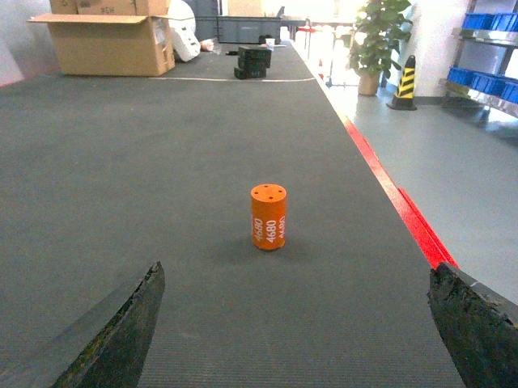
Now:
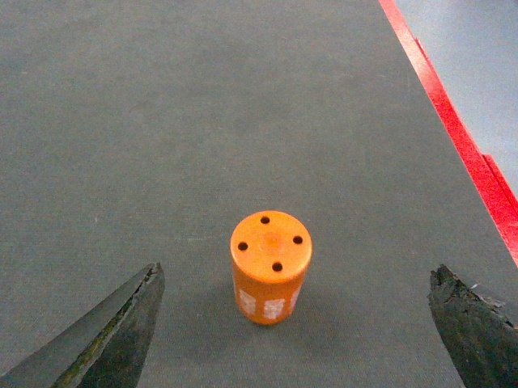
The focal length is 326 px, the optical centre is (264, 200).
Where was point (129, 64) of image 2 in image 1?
[186, 153]
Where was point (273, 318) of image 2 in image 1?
[271, 241]
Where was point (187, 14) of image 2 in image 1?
[220, 129]
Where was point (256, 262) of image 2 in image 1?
[262, 196]
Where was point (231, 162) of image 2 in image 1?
[248, 192]
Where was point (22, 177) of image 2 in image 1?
[133, 199]
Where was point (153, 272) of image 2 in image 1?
on the gripper
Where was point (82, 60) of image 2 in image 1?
[159, 151]
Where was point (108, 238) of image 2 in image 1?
[183, 221]
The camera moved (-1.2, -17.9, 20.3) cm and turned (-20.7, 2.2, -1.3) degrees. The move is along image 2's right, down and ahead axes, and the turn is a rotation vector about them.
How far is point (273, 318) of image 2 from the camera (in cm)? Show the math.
Match in image 1: (271, 241)
Lens distortion: small
Corrected for the turn = (271, 241) rotated by (20.7, -2.2, 1.3) degrees = (259, 122)
Parallax in y = 122 - 318 = -196 px
Pixels from centre = 122 - 200 = -78 px
Depth = (focal length * move down - pixels from centre * move ahead) / parallax = (326 * (-17.9) - (-78) * 20.3) / (-196) = (-5835.4 - (-1583.4)) / (-196) = -4252 / (-196) = 21.7 cm
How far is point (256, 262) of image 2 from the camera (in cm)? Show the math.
Match in image 1: (262, 196)
Lens distortion: small
Corrected for the turn = (262, 196) rotated by (20.7, -2.2, 1.3) degrees = (250, 72)
Parallax in y = 72 - 262 = -190 px
Pixels from centre = 72 - 200 = -128 px
Depth = (focal length * move down - pixels from centre * move ahead) / parallax = (326 * (-17.9) - (-128) * 20.3) / (-190) = (-5835.4 - (-2598.4)) / (-190) = -3237 / (-190) = 17.0 cm
